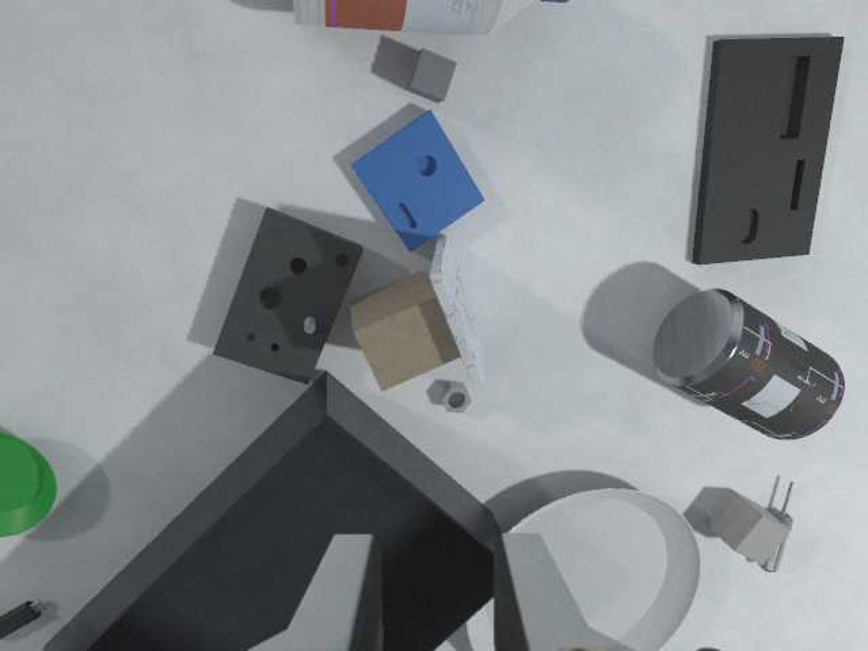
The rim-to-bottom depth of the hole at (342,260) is 4 millimetres.
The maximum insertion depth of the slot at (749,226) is 4 millimetres.
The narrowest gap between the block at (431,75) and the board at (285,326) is 98 millimetres.
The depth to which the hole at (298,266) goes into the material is 10 millimetres.
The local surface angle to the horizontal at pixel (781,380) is 4 degrees.
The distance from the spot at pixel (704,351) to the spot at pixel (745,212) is 115 millimetres.
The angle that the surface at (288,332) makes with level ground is 0 degrees.
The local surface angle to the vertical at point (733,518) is 0 degrees.
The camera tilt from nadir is 20 degrees.
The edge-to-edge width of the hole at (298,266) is 11 millimetres.
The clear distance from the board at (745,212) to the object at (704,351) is 19 millimetres.
